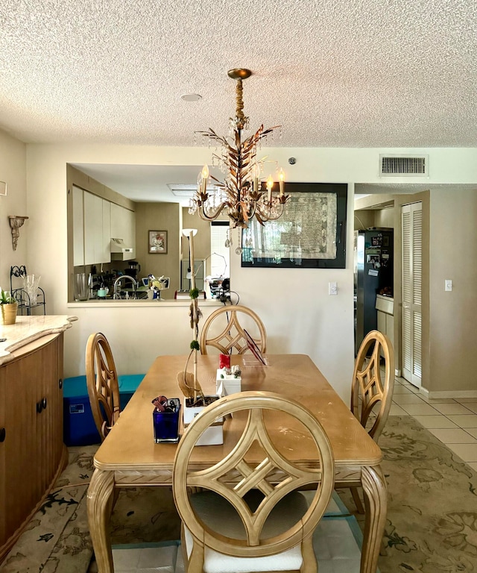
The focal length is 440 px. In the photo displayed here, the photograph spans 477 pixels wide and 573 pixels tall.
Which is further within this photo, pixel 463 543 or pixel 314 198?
pixel 314 198

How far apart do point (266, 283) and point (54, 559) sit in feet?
8.24

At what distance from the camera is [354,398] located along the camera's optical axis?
8.00 ft

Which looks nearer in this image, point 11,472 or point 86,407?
point 11,472

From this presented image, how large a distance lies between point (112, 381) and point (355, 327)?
4.30 meters

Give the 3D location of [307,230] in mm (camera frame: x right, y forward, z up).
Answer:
(606, 3887, 488)

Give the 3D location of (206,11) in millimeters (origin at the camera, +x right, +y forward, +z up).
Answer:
(-118, 1644, 1021)

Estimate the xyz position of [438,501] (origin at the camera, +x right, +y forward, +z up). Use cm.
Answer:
(114, 253, -123)

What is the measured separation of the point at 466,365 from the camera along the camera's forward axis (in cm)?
438

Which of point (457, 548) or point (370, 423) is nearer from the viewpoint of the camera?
point (457, 548)

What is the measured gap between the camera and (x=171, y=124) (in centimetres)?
307

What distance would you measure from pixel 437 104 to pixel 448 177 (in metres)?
1.37

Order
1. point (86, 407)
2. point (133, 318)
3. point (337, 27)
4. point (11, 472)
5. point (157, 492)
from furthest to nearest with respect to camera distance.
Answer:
point (133, 318), point (86, 407), point (157, 492), point (11, 472), point (337, 27)

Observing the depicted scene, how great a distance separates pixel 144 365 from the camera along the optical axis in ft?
12.7

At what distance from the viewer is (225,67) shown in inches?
83.8

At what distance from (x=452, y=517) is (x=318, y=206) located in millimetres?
2489

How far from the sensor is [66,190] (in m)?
3.70

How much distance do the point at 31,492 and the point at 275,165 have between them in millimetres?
2935

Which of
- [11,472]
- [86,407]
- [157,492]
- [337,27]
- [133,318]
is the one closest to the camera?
[337,27]

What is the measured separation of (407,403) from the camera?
422 centimetres

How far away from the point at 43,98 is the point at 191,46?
45.5 inches

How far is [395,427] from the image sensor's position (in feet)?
11.8

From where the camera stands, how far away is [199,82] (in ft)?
7.62
